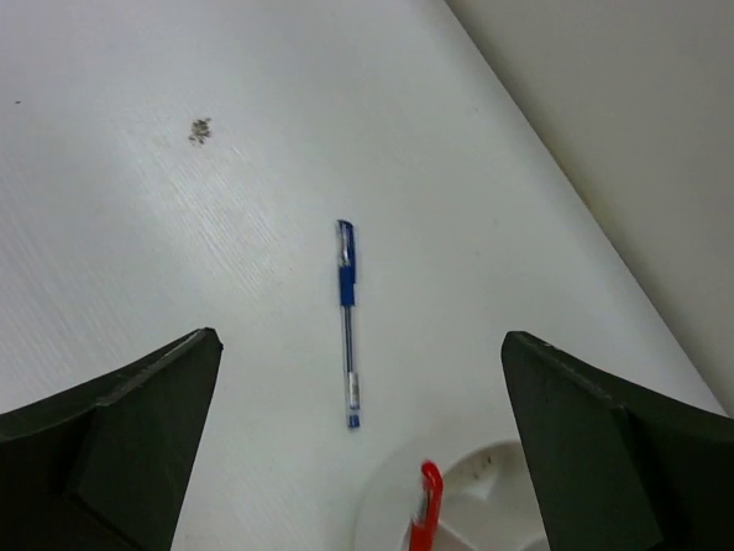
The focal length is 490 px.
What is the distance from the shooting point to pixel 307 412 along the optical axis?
1.082 ft

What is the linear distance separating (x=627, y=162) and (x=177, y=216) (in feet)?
1.166

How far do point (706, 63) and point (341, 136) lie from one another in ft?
0.826

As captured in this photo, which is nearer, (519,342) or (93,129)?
(519,342)

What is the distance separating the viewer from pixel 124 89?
0.337 meters

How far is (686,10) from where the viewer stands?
0.311 metres

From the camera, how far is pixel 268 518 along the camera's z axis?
0.309 metres

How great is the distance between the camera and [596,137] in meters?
0.412

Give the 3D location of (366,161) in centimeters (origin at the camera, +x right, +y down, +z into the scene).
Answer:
(-0.1, -9.0, 38.4)

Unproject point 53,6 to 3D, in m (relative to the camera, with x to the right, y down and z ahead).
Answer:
(-0.222, -0.190, 0.335)

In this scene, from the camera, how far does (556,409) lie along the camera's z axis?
10.7cm

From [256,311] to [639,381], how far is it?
0.328 m

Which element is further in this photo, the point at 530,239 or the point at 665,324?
the point at 665,324

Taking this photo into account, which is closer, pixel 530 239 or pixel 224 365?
pixel 224 365

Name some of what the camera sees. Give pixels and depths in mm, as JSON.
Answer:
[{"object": "red marker", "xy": [423, 515], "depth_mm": 243}, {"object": "white dish", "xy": [381, 520], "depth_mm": 330}, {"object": "blue pen", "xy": [346, 287], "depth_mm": 357}]

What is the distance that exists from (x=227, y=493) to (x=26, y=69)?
312 mm

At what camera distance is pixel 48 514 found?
7.1cm

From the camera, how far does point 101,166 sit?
32.2cm
